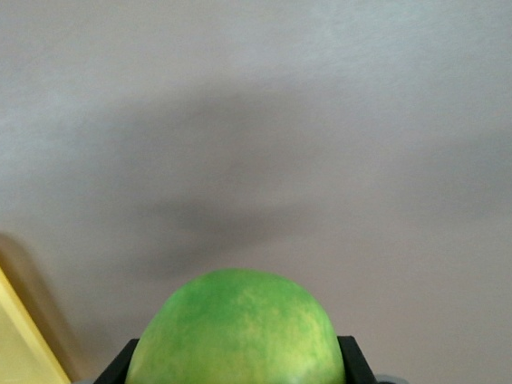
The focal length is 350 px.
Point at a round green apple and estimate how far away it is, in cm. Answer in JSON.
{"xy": [238, 355], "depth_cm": 10.8}
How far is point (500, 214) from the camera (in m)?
0.332
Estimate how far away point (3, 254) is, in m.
0.383
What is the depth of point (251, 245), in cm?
36.2
